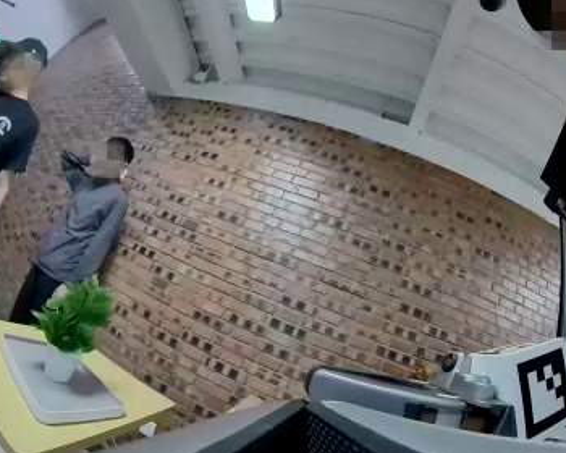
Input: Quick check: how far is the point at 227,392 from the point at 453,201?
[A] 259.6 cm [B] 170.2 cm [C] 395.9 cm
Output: B
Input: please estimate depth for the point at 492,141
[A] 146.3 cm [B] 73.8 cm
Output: A
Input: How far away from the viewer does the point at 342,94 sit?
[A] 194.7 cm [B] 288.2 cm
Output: A
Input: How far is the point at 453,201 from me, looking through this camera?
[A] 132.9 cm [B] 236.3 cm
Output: A
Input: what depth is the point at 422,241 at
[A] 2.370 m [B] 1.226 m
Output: B
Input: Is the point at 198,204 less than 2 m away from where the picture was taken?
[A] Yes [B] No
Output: A
